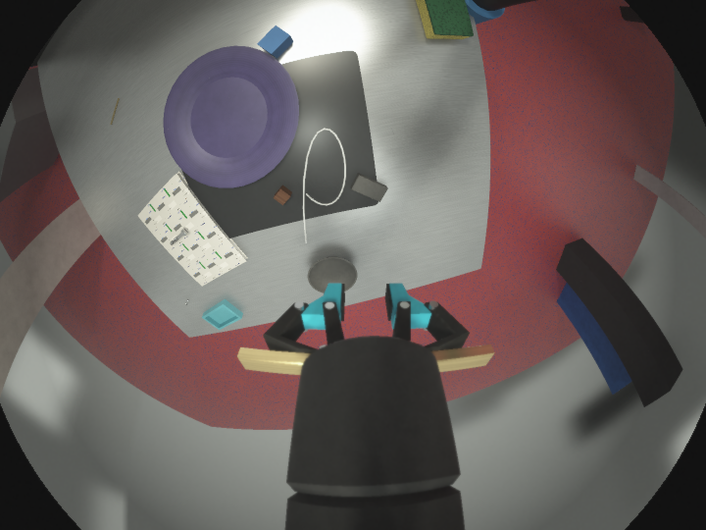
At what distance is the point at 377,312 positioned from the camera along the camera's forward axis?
1.603 m

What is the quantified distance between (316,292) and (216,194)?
0.970 feet

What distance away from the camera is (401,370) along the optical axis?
0.208 feet

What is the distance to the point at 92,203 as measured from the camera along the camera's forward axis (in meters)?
0.284

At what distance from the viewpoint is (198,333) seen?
1.917 feet

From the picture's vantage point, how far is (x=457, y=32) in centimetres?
19.0

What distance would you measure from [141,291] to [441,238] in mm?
1947

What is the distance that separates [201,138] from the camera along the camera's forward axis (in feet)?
0.914

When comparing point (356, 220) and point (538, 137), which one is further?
point (538, 137)

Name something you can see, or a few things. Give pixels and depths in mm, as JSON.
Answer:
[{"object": "plate", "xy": [230, 117], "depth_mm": 269}, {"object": "book", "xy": [202, 238], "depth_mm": 386}, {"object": "block", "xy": [369, 187], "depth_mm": 361}, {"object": "sponge", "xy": [443, 21], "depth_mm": 180}, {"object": "bowl", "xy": [331, 273], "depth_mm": 484}]

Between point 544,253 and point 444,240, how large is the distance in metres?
1.665

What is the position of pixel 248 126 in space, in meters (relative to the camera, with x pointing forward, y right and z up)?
(0.283, -0.154, 0.205)

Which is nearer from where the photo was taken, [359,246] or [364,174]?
[364,174]

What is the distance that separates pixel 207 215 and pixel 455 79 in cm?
47.6

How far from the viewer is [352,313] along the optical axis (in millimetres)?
1580

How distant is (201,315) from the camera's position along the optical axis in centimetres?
53.6

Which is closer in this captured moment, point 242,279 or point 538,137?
point 242,279

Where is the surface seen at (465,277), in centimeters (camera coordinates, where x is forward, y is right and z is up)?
(148.6, 76.7, -8.4)
